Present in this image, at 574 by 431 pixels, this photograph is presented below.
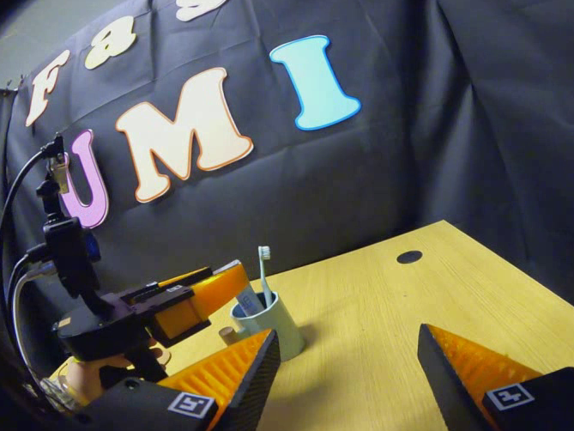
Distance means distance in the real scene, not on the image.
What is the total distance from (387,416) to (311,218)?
0.579 m

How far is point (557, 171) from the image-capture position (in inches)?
16.57

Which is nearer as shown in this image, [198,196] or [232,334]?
[232,334]

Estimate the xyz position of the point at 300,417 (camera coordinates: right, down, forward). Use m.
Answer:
(-0.001, 0.246, 0.222)

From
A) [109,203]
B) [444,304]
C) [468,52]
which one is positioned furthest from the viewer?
[109,203]

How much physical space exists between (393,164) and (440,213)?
0.212 m

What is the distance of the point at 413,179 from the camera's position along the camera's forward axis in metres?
0.676

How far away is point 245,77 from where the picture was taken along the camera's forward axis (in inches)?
26.62

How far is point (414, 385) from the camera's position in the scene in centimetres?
20.9

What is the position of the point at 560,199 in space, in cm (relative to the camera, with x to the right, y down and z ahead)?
(68.3, -4.9, 43.8)

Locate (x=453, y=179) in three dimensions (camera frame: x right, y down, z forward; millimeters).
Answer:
(451, -114, 648)

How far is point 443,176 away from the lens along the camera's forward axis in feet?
2.155

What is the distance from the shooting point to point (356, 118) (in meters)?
0.651

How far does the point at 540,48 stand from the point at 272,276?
0.968 meters

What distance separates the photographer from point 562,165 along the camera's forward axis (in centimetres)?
40.0

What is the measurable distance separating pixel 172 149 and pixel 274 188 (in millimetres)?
324

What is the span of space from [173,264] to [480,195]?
932mm

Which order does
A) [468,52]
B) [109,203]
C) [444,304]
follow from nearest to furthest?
[444,304] → [468,52] → [109,203]

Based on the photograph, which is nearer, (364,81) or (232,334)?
(232,334)

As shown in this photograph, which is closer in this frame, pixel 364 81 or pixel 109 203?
pixel 364 81

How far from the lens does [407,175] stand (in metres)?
0.674

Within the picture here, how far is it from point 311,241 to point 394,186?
279mm

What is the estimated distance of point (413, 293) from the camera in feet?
1.260
